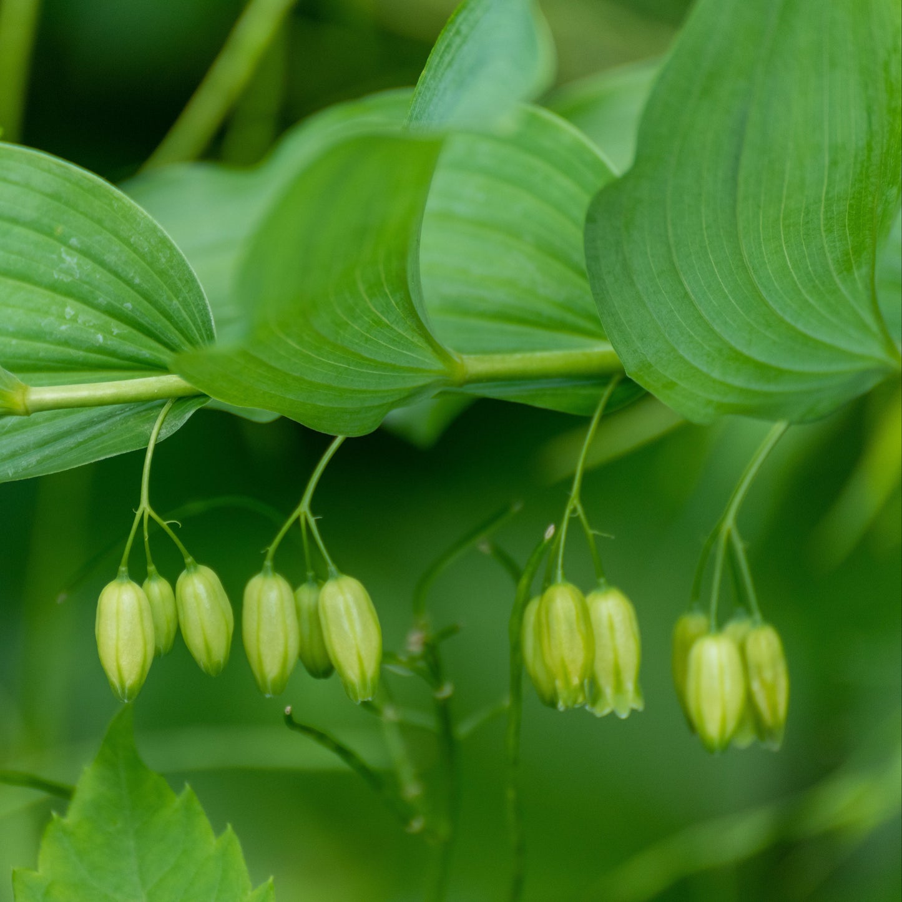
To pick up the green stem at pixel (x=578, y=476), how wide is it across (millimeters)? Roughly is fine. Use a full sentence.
The width of the green stem at pixel (x=578, y=476) is 1 millimetre.
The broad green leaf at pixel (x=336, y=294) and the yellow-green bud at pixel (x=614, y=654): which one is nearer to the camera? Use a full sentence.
Between the broad green leaf at pixel (x=336, y=294) and the yellow-green bud at pixel (x=614, y=654), the one more in the foreground is the broad green leaf.
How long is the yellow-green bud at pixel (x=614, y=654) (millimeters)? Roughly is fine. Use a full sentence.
Tip to tip, the yellow-green bud at pixel (x=614, y=654) measures about 18 millimetres.
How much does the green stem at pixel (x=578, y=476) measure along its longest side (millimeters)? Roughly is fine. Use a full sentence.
The true length of the green stem at pixel (x=578, y=476), not its pixel size, is 29 millimetres.
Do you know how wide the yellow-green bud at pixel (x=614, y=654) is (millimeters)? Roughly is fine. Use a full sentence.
The width across the yellow-green bud at pixel (x=614, y=654) works out to 7 millimetres.
